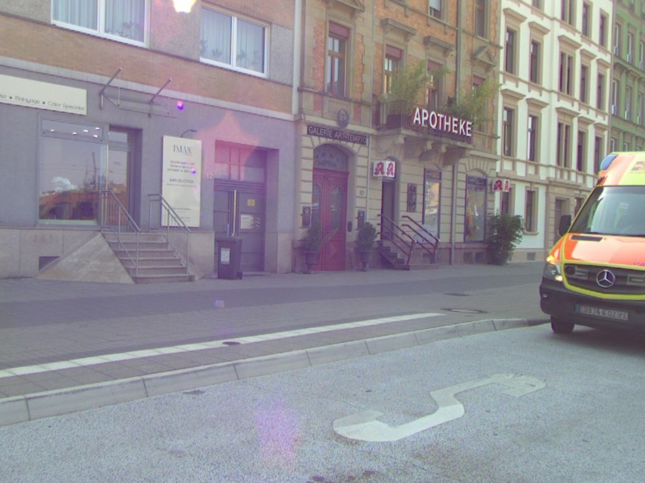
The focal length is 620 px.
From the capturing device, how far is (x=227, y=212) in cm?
1769

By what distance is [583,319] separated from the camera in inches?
351

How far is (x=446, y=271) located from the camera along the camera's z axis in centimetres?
2080

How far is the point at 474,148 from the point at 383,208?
18.1 ft

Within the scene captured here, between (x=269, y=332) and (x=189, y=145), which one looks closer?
(x=269, y=332)

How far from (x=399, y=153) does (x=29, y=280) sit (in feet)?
48.3

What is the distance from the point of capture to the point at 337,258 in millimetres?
20934

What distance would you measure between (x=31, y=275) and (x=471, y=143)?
57.5 ft

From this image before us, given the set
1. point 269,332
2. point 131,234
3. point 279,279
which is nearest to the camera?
point 269,332

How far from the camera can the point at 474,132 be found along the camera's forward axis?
27010 millimetres

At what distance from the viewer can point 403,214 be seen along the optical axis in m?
23.4

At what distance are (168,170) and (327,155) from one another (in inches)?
256

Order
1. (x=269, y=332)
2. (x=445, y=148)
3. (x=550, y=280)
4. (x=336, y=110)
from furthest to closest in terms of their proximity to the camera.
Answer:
(x=445, y=148), (x=336, y=110), (x=550, y=280), (x=269, y=332)

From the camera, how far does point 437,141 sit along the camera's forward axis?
23726 mm

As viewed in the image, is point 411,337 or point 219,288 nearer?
point 411,337

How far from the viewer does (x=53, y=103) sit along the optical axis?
42.1ft

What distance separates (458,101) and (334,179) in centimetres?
714

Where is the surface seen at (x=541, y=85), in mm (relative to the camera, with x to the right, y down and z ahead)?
(10204, -7176, 32196)

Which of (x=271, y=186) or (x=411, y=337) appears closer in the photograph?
(x=411, y=337)

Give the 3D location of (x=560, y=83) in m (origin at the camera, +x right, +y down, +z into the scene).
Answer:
(11.44, -7.49, 33.43)

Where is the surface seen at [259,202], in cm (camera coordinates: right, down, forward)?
(-188, -114, 1869)

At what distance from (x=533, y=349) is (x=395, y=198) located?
51.3 ft

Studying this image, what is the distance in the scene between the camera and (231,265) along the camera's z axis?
15.3 m
